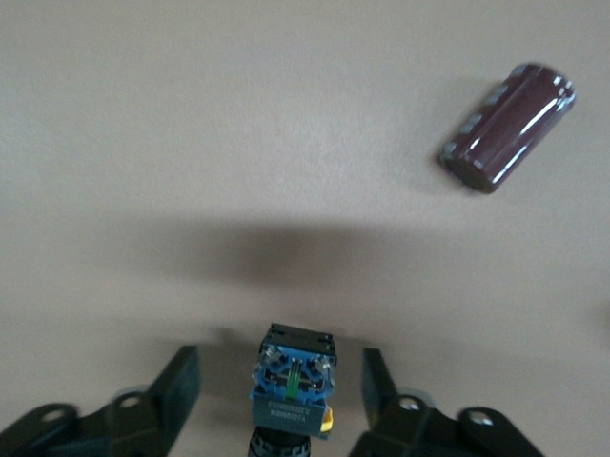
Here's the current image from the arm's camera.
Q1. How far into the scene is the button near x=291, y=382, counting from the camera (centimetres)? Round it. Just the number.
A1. 16

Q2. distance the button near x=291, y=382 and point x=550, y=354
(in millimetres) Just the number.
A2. 134

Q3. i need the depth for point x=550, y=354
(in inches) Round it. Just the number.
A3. 7

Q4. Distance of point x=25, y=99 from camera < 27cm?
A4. yes

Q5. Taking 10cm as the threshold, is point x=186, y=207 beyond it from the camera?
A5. yes

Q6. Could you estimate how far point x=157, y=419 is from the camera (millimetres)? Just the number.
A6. 113

